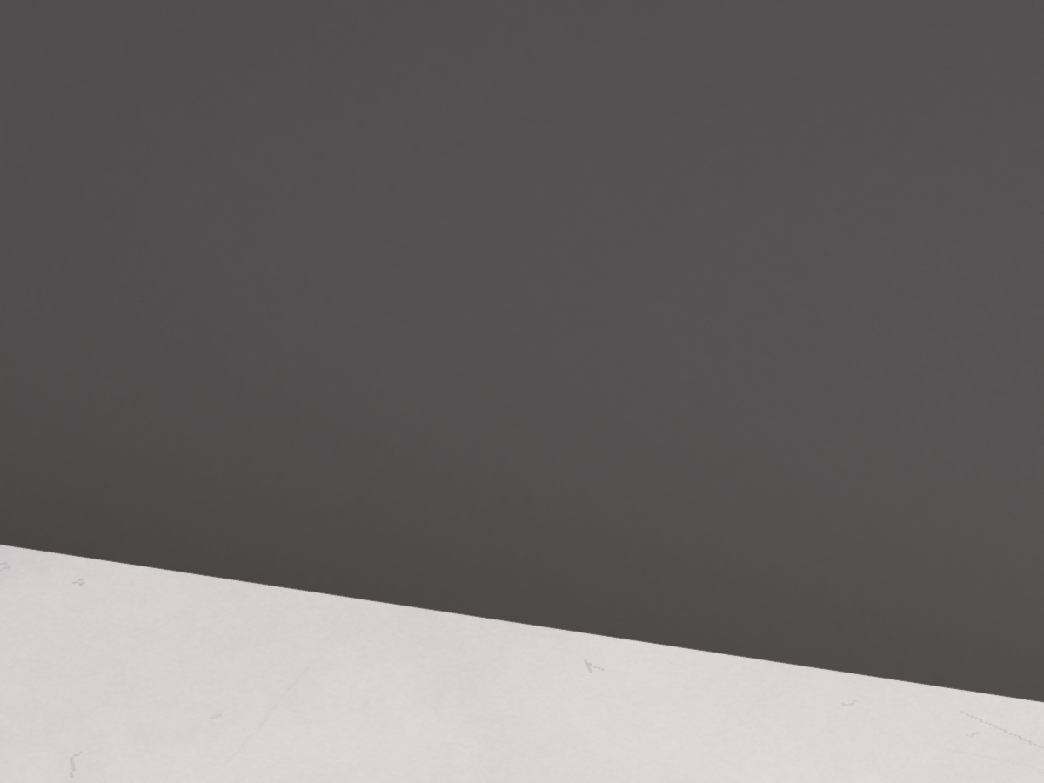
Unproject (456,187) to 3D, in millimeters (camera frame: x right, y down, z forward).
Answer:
(-9, -28, 363)

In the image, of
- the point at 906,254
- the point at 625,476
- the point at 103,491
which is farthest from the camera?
the point at 103,491

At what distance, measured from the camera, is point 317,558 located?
403 millimetres

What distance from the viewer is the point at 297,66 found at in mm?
360

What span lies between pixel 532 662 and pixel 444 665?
13mm

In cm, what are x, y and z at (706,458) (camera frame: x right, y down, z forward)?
(2.6, 1.0, 37.4)

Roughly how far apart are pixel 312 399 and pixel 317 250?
0.083 ft

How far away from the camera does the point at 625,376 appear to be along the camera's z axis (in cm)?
37.1

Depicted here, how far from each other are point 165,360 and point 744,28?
0.350 feet

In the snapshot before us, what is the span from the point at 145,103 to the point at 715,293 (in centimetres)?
8.5

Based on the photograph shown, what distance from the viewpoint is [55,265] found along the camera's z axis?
38.8 centimetres

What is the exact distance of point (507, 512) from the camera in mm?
389

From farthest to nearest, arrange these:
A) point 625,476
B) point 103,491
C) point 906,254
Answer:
point 103,491 → point 625,476 → point 906,254

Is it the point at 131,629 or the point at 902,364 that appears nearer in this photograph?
the point at 902,364

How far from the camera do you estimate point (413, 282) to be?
0.373 metres

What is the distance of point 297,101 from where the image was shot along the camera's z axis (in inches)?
14.28

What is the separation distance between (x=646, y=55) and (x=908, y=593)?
0.090m

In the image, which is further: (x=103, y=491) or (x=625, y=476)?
(x=103, y=491)

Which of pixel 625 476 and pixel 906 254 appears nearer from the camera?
pixel 906 254

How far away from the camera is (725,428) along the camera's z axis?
37.1 cm

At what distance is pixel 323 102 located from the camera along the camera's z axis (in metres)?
0.362

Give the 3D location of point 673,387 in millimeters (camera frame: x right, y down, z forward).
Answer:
(22, -1, 370)
